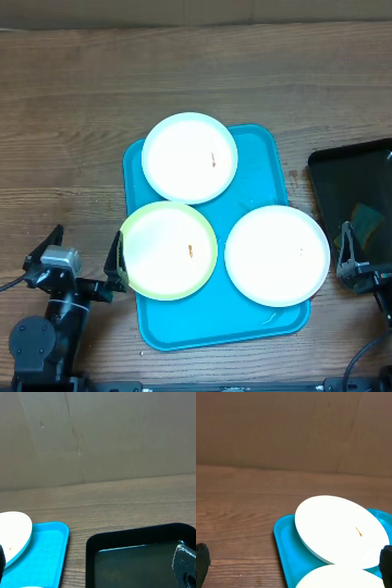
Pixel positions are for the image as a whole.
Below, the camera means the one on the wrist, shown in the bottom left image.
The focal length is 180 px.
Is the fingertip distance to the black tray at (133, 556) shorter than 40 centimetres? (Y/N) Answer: Y
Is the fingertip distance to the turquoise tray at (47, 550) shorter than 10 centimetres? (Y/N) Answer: N
